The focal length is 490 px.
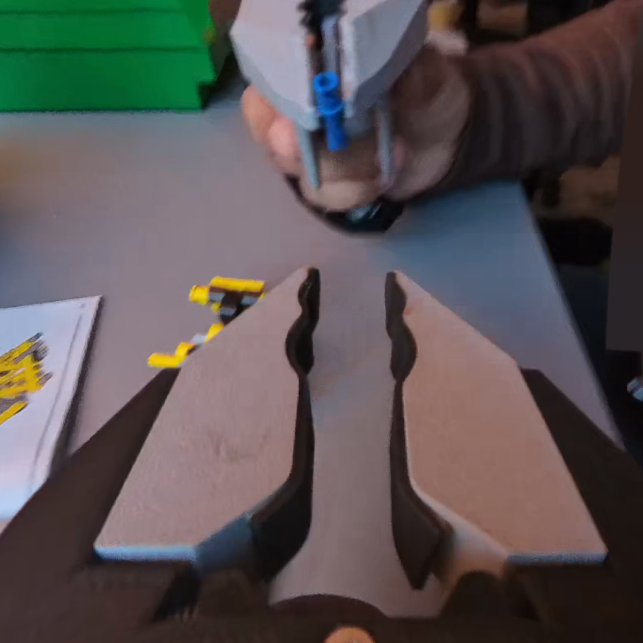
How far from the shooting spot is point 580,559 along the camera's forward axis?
0.061 metres

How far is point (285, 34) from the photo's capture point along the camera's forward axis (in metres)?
0.131

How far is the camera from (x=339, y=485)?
200 mm

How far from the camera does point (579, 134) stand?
0.321 meters

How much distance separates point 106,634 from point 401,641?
1.31 inches

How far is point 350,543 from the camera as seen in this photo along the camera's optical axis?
7.30 inches

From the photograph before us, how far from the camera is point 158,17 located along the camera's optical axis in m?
0.362

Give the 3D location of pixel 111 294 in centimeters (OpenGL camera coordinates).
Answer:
(-11.6, 1.5, -28.3)

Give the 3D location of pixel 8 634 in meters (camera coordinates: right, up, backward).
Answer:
(-0.035, -0.035, -0.058)

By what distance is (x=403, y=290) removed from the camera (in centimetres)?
11.8

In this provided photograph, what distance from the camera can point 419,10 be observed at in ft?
0.463

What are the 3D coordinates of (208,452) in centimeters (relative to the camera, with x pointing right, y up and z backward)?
(-1.7, -2.1, -7.9)

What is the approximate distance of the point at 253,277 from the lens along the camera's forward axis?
286 mm
